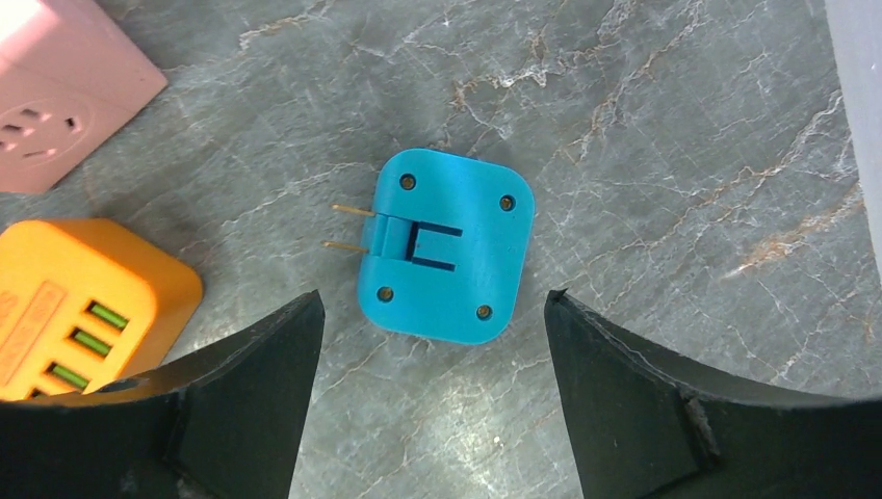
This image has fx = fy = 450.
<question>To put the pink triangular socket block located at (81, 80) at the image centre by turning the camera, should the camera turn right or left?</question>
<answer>left</answer>
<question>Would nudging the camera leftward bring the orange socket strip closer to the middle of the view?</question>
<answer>yes</answer>
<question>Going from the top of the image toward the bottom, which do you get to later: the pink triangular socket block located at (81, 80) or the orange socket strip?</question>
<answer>the orange socket strip</answer>
